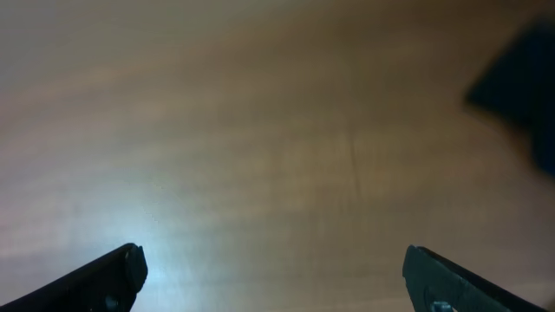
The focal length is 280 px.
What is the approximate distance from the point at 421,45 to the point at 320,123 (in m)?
0.20

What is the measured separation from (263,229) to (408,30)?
379mm

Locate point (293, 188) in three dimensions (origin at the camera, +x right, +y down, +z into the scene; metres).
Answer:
(0.025, 0.044, 0.375)

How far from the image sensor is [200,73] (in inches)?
20.10

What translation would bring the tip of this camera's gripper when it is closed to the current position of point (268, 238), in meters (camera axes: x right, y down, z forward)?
(-0.008, 0.070, 0.259)

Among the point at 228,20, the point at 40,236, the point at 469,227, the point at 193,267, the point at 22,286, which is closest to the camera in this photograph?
the point at 469,227

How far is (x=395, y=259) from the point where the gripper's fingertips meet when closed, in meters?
0.27

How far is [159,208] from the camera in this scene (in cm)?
40.9

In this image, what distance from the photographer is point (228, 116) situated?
1.485ft

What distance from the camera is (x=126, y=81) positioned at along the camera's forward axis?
550mm

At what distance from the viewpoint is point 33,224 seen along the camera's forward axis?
450 millimetres

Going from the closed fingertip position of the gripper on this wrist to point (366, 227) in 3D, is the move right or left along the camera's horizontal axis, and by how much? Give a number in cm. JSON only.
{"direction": "right", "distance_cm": 10.9}

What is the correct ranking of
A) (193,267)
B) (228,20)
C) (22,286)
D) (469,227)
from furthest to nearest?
(228,20) > (22,286) > (193,267) > (469,227)

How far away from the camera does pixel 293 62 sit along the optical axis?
470mm

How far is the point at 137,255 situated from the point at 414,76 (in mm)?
426

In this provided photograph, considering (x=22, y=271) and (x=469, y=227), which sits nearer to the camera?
(x=469, y=227)

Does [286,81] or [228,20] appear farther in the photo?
[228,20]

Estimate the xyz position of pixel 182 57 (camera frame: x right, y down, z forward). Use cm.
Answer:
(-17.8, -18.8, 54.2)

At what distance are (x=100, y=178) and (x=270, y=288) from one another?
0.33m

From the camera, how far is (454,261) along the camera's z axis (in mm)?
298

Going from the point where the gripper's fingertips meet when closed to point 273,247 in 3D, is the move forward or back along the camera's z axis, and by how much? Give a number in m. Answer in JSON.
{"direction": "forward", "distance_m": 0.253}

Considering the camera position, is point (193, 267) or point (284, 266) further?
point (193, 267)

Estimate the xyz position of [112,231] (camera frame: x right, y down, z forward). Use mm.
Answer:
(-239, 113, 411)

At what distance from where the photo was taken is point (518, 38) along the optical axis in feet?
1.29

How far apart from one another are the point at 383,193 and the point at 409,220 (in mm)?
42

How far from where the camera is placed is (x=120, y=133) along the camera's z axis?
49.3 centimetres

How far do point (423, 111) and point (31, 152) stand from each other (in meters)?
0.68
